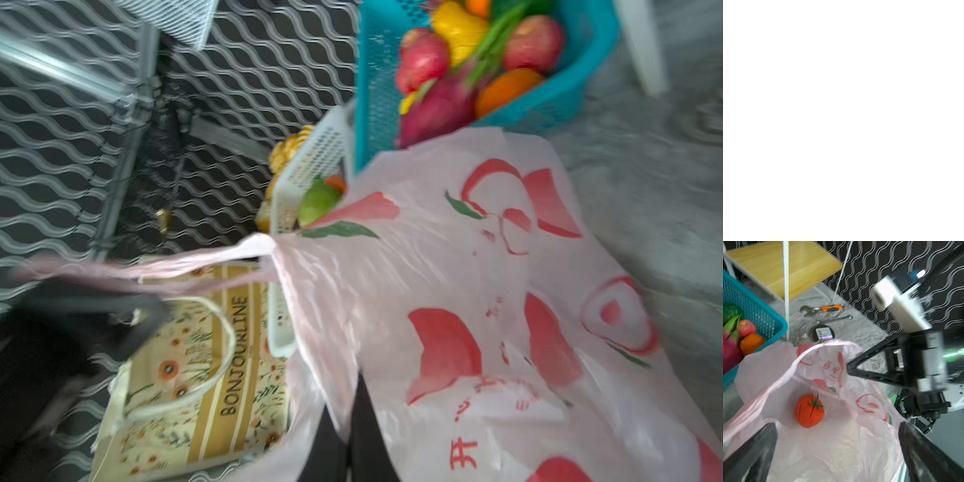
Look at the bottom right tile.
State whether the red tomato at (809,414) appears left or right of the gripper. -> left
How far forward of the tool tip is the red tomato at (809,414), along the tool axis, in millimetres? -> 142
